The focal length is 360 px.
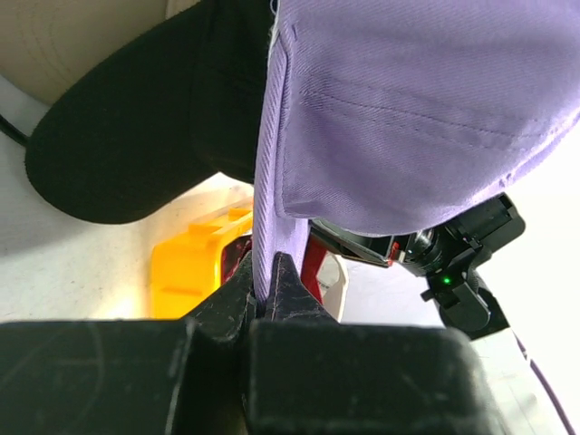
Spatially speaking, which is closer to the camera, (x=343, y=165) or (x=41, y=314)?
(x=343, y=165)

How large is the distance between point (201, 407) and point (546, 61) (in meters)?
0.091

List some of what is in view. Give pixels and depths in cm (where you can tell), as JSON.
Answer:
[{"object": "tan cap", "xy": [73, 37]}, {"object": "black cap", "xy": [137, 136], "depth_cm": 14.7}]

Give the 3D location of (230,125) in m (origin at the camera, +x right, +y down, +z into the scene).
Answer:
(-0.020, -0.037, 0.138)

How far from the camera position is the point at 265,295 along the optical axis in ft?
0.314

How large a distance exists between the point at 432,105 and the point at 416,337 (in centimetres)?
7.1

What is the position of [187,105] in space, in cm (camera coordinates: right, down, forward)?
(-3.7, -4.5, 13.8)

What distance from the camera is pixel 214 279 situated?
28.9cm

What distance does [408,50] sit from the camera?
0.079m

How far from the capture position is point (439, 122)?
8.9 cm

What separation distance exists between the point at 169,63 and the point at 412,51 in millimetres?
90

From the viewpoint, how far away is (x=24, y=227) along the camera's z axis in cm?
17.8

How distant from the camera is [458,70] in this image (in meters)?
0.079

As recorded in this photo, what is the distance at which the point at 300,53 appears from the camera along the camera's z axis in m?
0.084

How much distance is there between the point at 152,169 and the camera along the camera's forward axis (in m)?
0.161

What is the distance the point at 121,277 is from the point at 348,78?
236 millimetres

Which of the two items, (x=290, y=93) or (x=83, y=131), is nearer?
(x=290, y=93)
